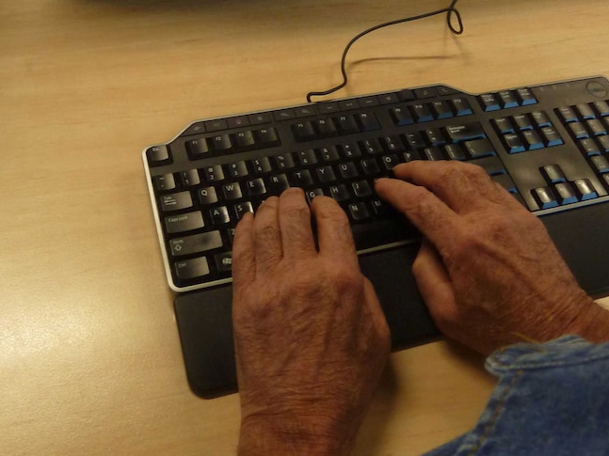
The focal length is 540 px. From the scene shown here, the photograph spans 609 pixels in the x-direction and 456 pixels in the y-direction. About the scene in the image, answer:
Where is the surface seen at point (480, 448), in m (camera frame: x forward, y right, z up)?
(0.32, 0.11, -0.13)

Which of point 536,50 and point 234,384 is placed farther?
point 536,50

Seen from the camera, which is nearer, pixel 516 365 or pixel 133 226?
pixel 516 365

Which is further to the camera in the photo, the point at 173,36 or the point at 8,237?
the point at 173,36

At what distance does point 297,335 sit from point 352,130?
0.22 metres

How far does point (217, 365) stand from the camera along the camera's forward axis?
1.42 ft

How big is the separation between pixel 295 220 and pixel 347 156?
10cm

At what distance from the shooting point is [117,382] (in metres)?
0.43

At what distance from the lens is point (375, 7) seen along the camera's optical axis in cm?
67

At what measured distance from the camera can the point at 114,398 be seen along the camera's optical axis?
0.42 meters

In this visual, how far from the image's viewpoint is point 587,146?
0.54 metres

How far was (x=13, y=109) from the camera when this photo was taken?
0.56 metres

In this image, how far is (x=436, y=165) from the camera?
504mm

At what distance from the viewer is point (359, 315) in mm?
429

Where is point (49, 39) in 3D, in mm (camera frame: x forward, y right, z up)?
(612, -283, 210)

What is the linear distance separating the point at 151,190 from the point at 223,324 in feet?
0.45

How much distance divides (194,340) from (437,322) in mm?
203

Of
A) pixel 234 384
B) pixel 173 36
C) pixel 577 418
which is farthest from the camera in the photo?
pixel 173 36

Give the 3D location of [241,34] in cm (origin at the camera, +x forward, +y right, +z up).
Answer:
(63, -7, 23)

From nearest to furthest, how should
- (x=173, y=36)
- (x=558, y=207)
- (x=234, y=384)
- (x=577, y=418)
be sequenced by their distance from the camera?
(x=577, y=418)
(x=234, y=384)
(x=558, y=207)
(x=173, y=36)

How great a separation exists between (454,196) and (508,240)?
2.4 inches

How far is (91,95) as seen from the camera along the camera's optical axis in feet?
1.88

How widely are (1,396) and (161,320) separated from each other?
13cm
